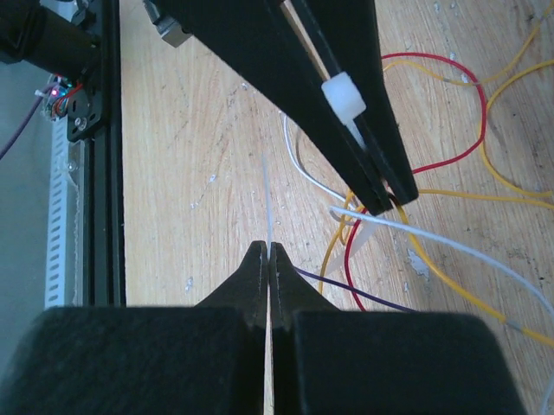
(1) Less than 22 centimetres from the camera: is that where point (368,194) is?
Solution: Yes
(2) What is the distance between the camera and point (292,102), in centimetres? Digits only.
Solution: 7.7
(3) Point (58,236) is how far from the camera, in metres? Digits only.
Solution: 0.373
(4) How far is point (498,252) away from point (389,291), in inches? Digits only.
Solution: 2.3
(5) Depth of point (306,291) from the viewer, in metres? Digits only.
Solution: 0.090
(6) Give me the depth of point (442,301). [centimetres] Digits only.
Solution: 17.4
